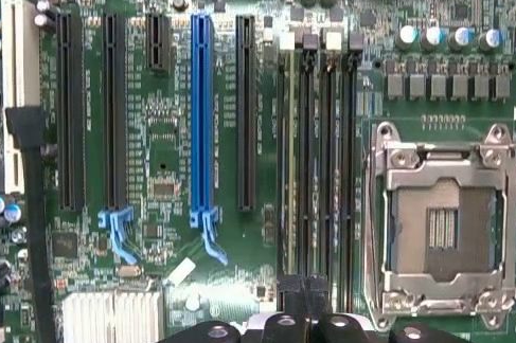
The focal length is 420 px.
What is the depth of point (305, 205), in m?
0.20
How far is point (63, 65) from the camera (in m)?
0.19
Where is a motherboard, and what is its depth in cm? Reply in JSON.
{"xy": [289, 101], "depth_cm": 19.8}
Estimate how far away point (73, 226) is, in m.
0.20
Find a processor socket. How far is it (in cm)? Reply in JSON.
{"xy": [440, 234], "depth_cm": 20.3}
